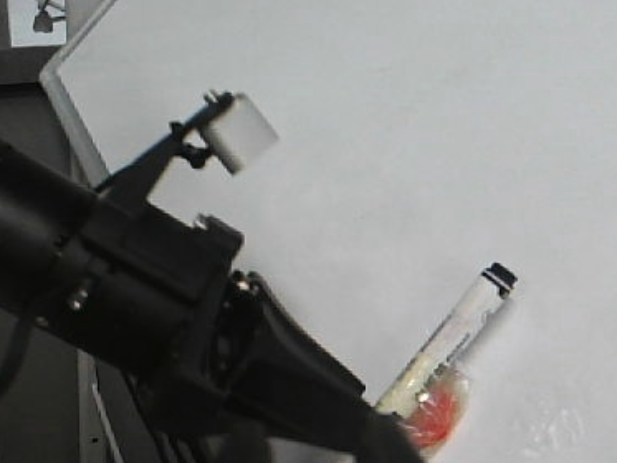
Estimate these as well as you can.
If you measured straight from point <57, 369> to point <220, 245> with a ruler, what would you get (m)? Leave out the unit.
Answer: 0.896
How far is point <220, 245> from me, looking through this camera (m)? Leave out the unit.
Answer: 0.313
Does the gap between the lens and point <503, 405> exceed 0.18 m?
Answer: Yes.
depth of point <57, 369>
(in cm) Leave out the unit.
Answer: 113.0
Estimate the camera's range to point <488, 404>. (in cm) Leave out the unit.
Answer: 35.2
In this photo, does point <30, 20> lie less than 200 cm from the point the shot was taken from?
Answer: Yes.
